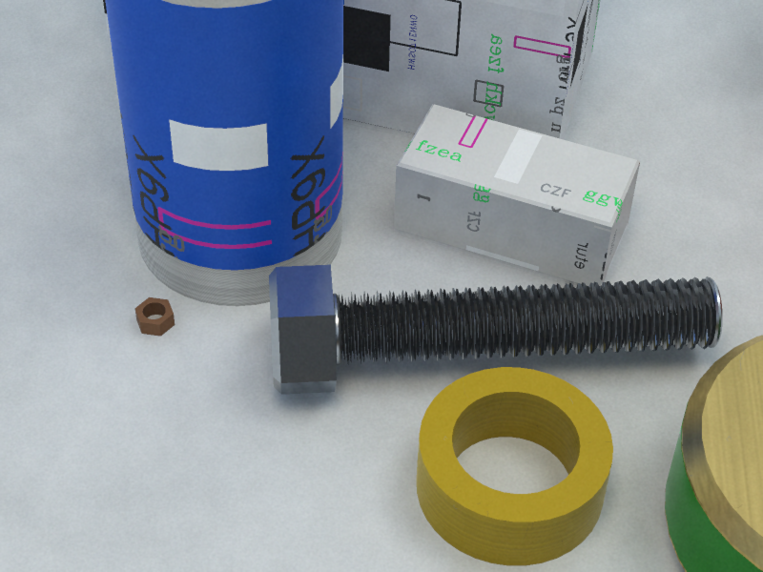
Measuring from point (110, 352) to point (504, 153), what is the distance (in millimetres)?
126

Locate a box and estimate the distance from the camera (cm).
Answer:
[514, 194], 43.4 cm

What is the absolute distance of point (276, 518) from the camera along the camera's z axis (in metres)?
0.39

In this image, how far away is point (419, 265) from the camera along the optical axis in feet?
1.48

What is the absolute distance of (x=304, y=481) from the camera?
39.8 centimetres

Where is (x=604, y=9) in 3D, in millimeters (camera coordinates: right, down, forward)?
(78, -97, 539)

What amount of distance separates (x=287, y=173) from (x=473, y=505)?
102 mm

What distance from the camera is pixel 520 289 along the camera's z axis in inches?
16.37

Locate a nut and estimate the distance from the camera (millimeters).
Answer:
(154, 309), 435 millimeters

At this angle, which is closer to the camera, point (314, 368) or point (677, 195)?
point (314, 368)

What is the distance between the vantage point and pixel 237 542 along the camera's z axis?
1.262 ft

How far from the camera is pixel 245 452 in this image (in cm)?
40.4

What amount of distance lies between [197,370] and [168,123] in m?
0.07

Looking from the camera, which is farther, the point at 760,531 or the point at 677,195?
the point at 677,195

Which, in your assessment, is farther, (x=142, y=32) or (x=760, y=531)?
(x=142, y=32)

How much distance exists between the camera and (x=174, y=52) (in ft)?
1.23

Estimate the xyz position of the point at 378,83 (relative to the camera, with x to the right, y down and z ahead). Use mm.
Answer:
(-1, -63, 480)

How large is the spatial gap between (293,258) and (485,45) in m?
0.09

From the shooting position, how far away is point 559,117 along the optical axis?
1.539 feet
